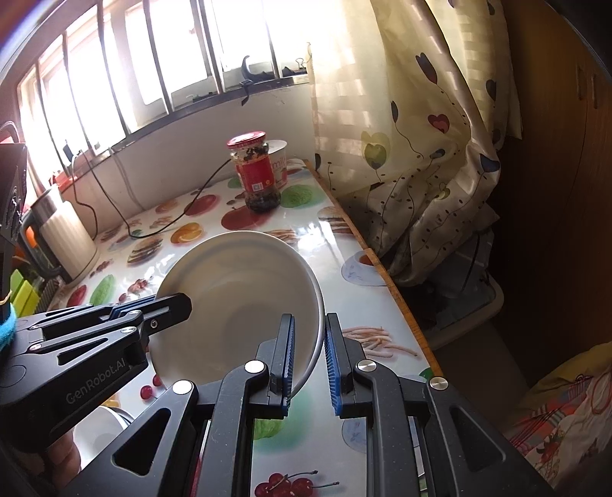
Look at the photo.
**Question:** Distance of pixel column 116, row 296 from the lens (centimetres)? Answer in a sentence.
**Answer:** Measured from the camera, pixel column 116, row 296 is 31.4 centimetres away.

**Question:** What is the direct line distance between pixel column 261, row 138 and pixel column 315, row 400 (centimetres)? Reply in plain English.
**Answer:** Straight-line distance, pixel column 261, row 138 to pixel column 315, row 400: 35.7 centimetres.

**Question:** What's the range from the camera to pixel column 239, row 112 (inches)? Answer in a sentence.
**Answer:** Pixel column 239, row 112 sits 18.7 inches from the camera.

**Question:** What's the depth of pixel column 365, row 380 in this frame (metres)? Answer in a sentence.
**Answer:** Pixel column 365, row 380 is at a depth of 0.071 metres.

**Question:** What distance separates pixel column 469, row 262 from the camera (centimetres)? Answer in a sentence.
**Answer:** Pixel column 469, row 262 sits 48.4 centimetres from the camera.

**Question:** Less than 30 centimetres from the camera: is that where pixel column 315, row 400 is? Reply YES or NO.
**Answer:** YES

